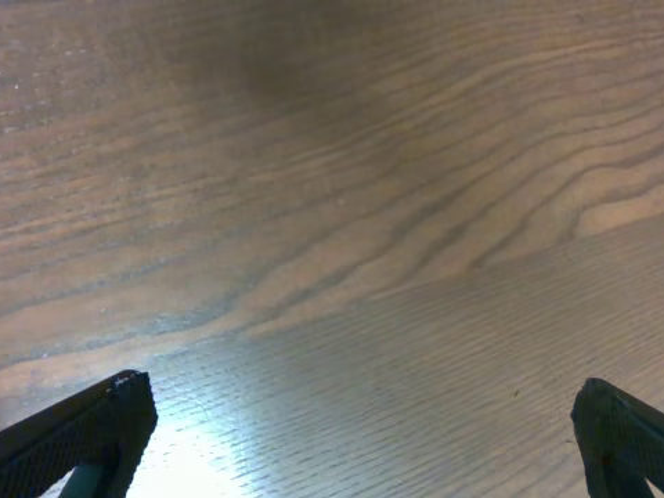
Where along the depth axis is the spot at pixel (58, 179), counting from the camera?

approx. 234 mm

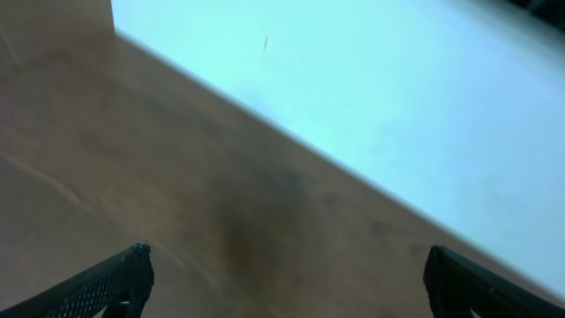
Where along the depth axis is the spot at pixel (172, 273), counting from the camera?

approx. 414 mm

